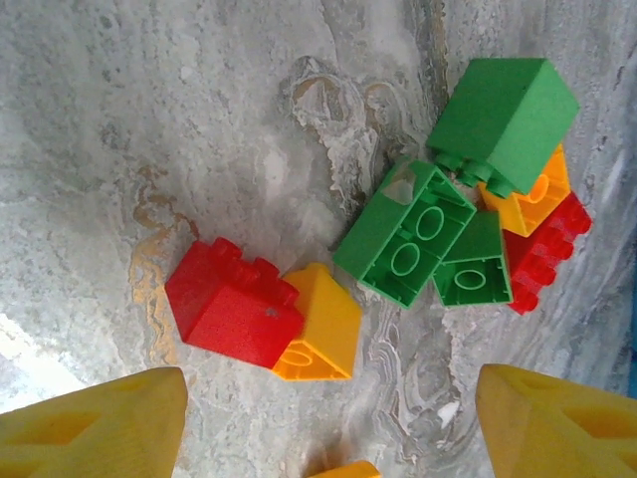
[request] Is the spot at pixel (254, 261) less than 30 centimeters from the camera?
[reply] yes
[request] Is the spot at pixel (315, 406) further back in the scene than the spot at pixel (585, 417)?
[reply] yes
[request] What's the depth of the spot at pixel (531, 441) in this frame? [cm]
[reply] I'd estimate 6.8 centimeters.
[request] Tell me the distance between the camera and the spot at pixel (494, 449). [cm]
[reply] It's roughly 8.4 centimeters from the lens.
